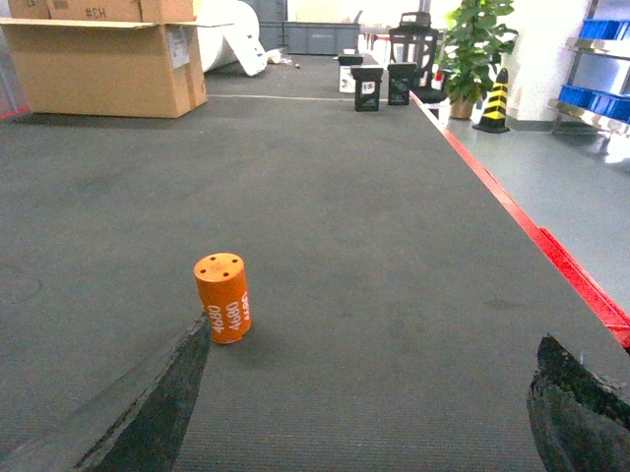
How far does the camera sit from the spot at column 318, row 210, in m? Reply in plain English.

In this image, the depth of the spot at column 318, row 210 is roughly 0.647m.

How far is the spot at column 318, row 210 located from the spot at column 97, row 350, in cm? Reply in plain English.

distance from the spot at column 318, row 210 to the spot at column 97, row 350 is roughly 37.6cm

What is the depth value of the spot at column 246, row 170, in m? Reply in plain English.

From the lens, the spot at column 246, row 170 is about 0.803m away.

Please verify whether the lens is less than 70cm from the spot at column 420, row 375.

yes

